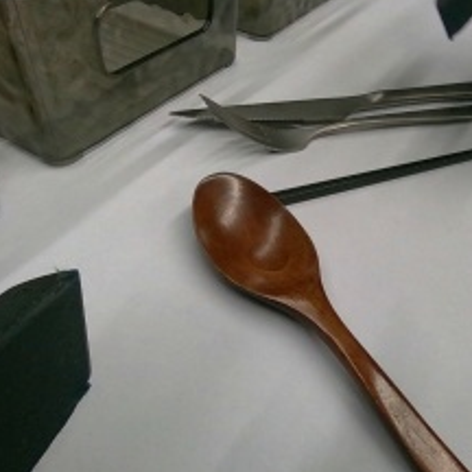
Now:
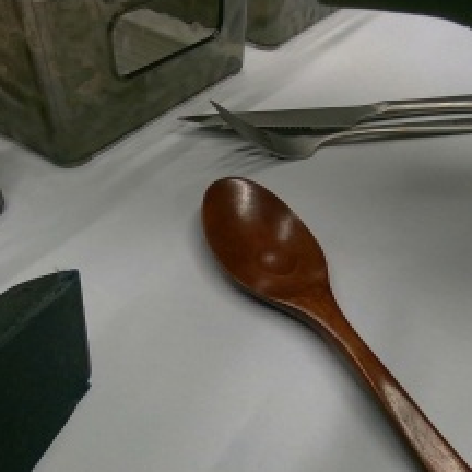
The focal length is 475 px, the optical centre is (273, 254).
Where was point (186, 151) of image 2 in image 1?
[178, 147]
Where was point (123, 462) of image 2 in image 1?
[114, 462]
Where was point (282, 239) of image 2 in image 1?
[274, 234]
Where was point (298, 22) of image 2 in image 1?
[291, 11]
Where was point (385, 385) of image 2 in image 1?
[377, 381]
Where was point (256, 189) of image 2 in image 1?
[247, 184]
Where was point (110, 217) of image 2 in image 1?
[101, 215]
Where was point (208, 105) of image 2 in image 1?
[199, 99]
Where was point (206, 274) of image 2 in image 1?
[198, 271]
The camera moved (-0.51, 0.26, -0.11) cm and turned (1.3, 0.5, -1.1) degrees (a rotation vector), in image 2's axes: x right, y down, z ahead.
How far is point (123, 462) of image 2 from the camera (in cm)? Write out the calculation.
Match in image 1: (114, 462)
Lens distortion: small
Corrected for the turn = (114, 462) rotated by (-1.3, -0.5, 1.1) degrees = (104, 472)
Parallax in x = 104 - 123 = -19 px
Pixels from centre = 104 - 273 = -169 px
Depth = (focal length * move right - pixels from centre * move ahead) / parallax = (475 * (-0.51) - (-169) * (-0.11)) / (-19) = (-242.25 - 18.59) / (-19) = -260.84 / (-19) = 13.7 cm
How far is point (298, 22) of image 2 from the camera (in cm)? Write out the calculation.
Match in image 1: (291, 11)
Lens distortion: small
Corrected for the turn = (291, 11) rotated by (-1.3, -0.5, 1.1) degrees = (291, 25)
Parallax in x = 291 - 298 = -7 px, too small to triangulate
Depth by eye ~ 35.2 cm
